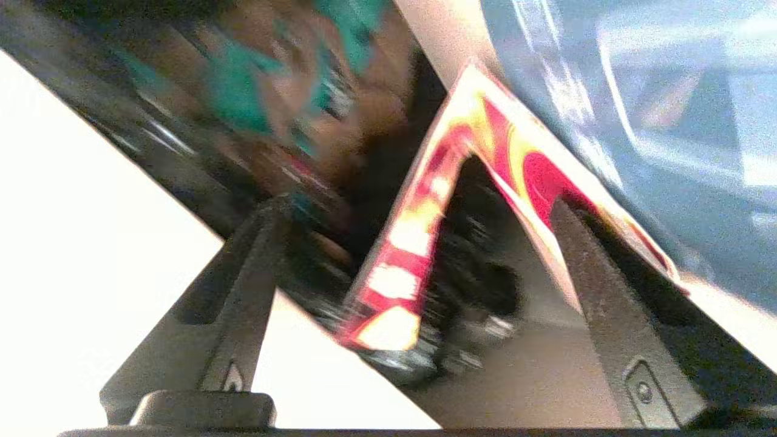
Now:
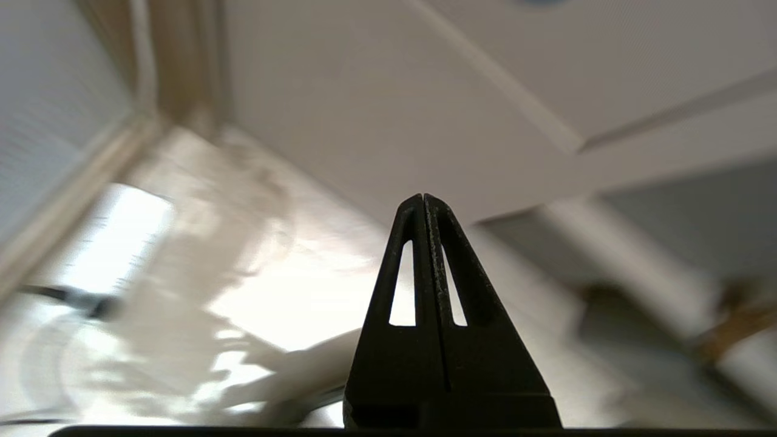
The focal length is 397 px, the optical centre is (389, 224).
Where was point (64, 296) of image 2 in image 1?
out of view
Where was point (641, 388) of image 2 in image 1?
out of view
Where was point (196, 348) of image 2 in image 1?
out of view
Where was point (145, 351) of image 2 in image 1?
out of view
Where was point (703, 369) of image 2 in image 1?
out of view
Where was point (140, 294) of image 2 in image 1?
out of view
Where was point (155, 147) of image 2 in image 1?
out of view
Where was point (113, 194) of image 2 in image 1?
out of view
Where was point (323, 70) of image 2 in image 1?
out of view
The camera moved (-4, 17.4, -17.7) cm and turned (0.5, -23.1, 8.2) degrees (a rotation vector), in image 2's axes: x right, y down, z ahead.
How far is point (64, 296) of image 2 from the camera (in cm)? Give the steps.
Match in image 1: out of view, so can't triangulate
Depth ≈ 66.6 cm
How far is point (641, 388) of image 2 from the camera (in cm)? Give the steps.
Match in image 1: out of view, so can't triangulate
Depth ≈ 95.7 cm
